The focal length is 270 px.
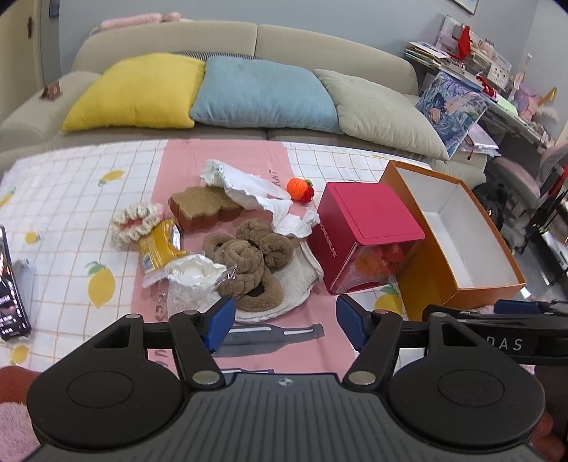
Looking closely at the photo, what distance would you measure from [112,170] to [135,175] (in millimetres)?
69

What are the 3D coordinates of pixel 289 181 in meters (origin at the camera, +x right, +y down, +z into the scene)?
(0.008, -0.104, 0.490)

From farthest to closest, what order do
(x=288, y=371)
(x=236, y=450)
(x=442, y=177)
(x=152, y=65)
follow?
(x=152, y=65) → (x=442, y=177) → (x=288, y=371) → (x=236, y=450)

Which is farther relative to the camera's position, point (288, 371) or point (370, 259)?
point (370, 259)

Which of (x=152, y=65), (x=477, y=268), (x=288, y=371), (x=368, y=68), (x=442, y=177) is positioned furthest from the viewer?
(x=368, y=68)

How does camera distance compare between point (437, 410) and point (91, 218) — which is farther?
point (91, 218)

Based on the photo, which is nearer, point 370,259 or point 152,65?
point 370,259

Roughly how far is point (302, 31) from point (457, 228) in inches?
47.54

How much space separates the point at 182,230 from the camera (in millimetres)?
400

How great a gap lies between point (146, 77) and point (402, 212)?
2.477 ft

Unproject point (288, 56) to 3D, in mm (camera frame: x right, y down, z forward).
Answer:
(17, -889, 1083)

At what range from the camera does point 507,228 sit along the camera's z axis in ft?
4.043

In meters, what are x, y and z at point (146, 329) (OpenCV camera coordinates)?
(-0.052, 0.034, 0.085)

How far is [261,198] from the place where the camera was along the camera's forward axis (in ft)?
1.203

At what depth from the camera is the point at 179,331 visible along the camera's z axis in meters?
0.083

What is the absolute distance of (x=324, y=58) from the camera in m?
1.117

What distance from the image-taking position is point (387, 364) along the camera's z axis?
64mm

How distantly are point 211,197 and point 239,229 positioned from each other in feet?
0.291

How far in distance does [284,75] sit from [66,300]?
2.645 ft

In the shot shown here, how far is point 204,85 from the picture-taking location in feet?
2.090

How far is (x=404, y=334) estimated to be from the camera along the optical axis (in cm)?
8.8

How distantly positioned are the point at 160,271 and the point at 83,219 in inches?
9.11

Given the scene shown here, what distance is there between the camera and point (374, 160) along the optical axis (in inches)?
26.74
